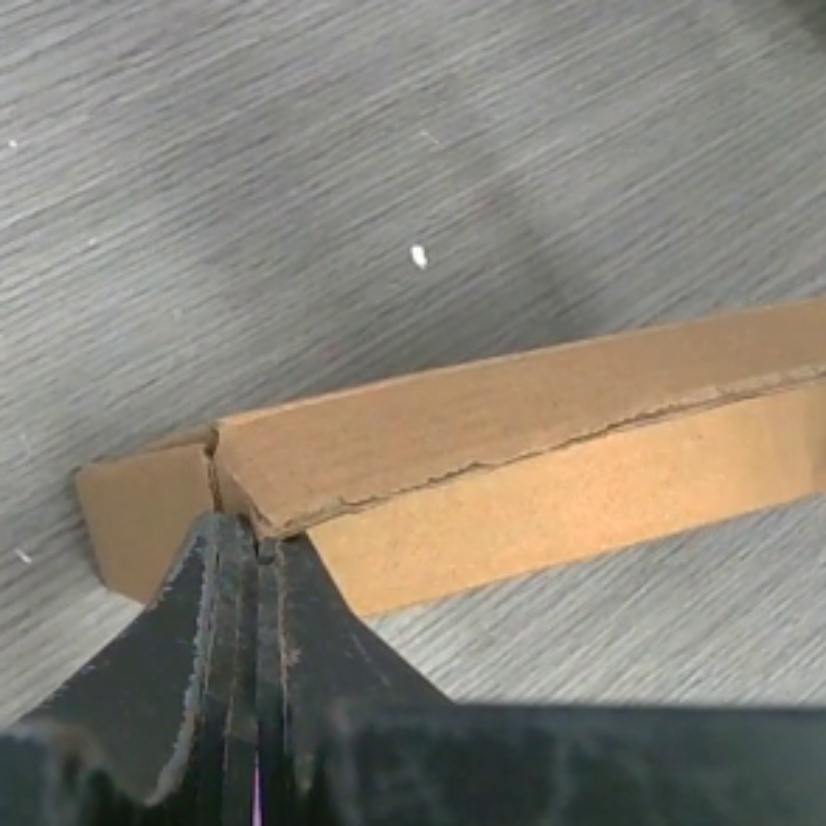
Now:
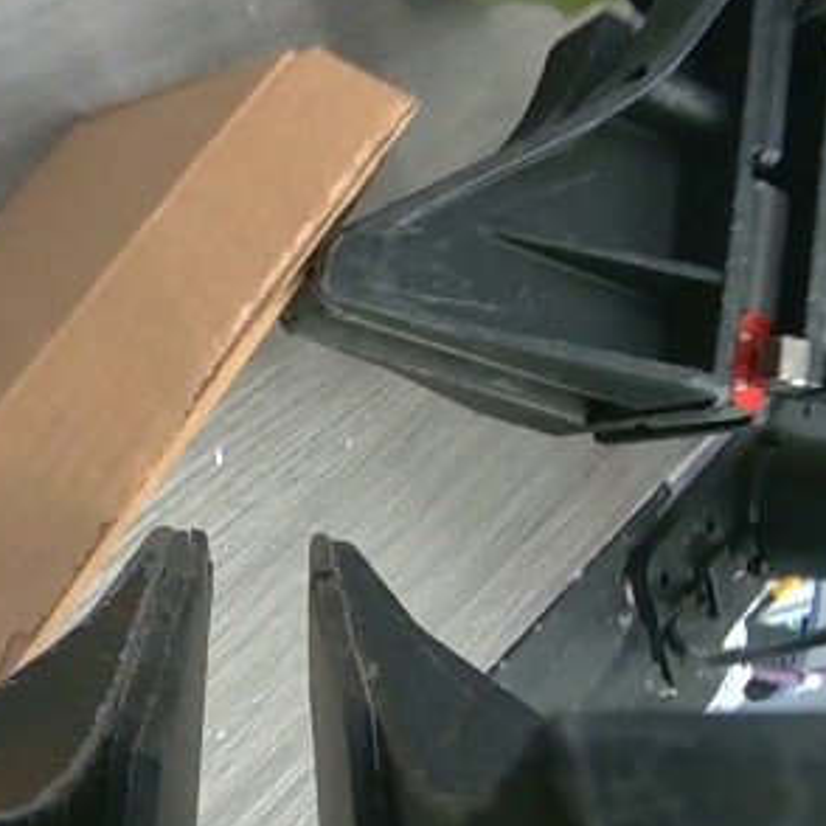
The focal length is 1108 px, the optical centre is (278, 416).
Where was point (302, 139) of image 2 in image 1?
moved
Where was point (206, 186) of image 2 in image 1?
moved
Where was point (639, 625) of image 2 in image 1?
out of view
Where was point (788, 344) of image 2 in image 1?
out of view
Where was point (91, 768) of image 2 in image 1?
on the gripper
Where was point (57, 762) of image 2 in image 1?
on the gripper
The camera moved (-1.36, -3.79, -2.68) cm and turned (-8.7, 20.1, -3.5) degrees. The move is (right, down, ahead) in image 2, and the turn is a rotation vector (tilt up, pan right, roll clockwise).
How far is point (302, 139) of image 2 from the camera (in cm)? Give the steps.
Match in image 1: it moved, so can't triangulate
Estimated depth ~ 20.3 cm
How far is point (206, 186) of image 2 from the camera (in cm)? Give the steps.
Match in image 1: it moved, so can't triangulate
Estimated depth ~ 19.7 cm
